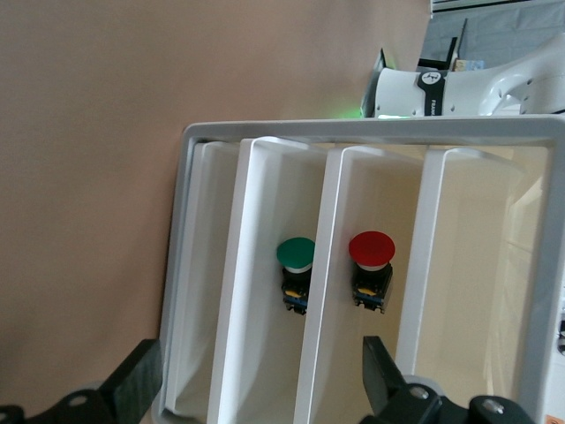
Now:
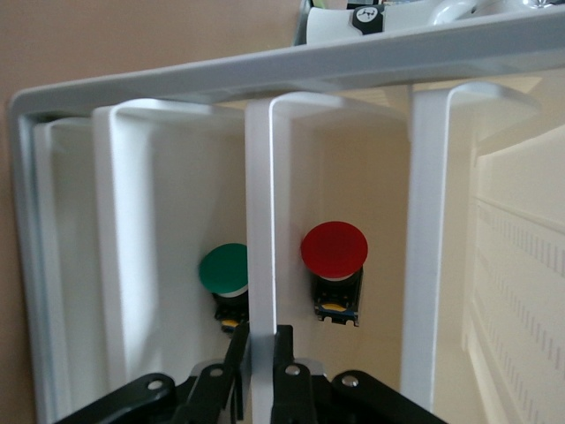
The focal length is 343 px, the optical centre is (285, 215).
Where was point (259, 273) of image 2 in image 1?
[324, 247]
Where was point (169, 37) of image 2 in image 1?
[274, 91]
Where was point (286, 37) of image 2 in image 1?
[359, 91]
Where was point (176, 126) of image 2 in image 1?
[280, 154]
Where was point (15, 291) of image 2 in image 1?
[163, 245]
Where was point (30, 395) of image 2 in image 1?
[158, 316]
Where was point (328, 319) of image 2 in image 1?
[362, 305]
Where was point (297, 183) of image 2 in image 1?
[353, 199]
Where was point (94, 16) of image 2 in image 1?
[233, 79]
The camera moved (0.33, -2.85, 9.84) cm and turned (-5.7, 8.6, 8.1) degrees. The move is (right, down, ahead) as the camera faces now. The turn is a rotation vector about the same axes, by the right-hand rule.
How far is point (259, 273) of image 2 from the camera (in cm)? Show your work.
Same point in image 1: (324, 247)
Lens distortion: small
Without the rotation = (324, 247) rotated by (5.7, -8.6, -8.1) degrees = (274, 211)
Shift in y = 211 - 273 = -62 px
Pixels from centre = 211 - 215 = -4 px
Depth = (focal length * move down - pixels from centre * move ahead) / shift = (343 * (-2.85) - (-4) * 9.84) / (-62) = (-977.55 - (-39.36)) / (-62) = -938.19 / (-62) = 15.1 cm
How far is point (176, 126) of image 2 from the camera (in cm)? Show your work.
Same point in image 1: (280, 154)
Lens distortion: small
Without the rotation = (280, 154) rotated by (5.7, -8.6, -8.1) degrees = (216, 122)
Shift in x = 216 - 176 = 40 px
Pixels from centre = 216 - 285 = -69 px
Depth = (focal length * move right - pixels from centre * move ahead) / shift = (343 * 0.33 - (-69) * 9.84) / 40 = (113.19 - (-678.96)) / 40 = 792.15 / 40 = 19.8 cm
